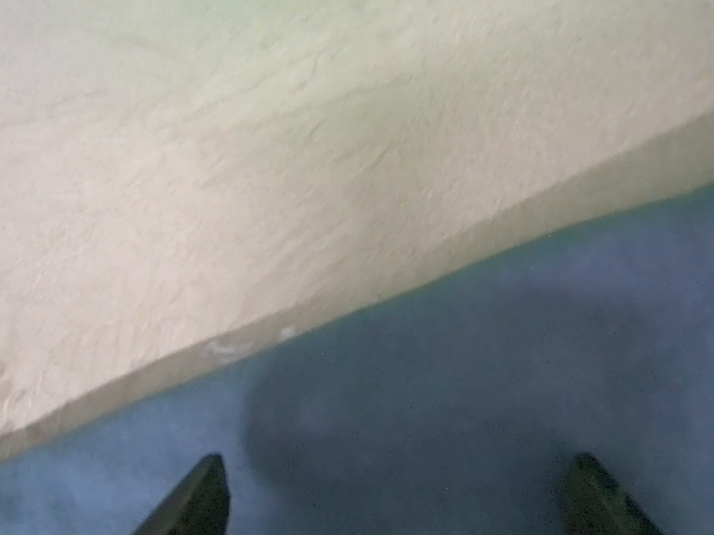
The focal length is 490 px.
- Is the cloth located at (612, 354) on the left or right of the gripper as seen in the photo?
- Right
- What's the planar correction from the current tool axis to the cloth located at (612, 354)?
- Right by 0.044 m, up by 0.022 m
